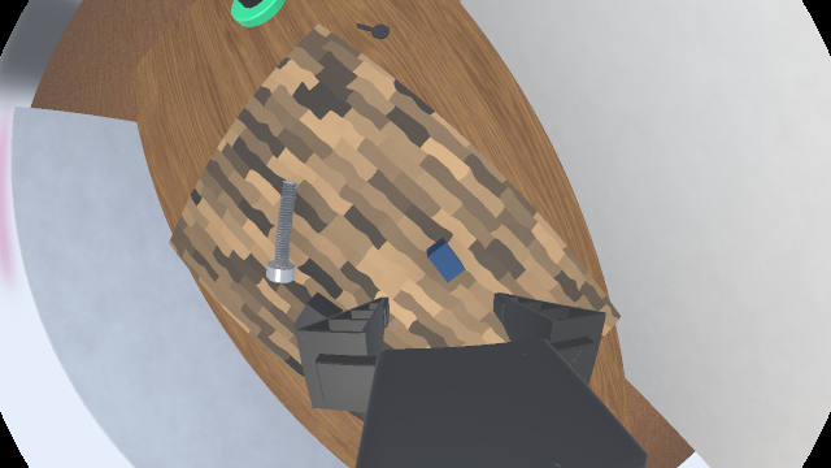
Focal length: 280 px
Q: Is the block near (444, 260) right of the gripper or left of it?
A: right
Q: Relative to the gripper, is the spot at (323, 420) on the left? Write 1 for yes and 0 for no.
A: 1
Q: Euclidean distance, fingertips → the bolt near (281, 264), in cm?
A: 24.6 centimeters
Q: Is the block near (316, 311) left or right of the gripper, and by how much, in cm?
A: left: 13.2 centimeters
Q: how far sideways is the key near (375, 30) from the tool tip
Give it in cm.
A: left: 6.4 centimeters
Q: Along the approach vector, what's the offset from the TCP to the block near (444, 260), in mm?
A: 151 millimeters
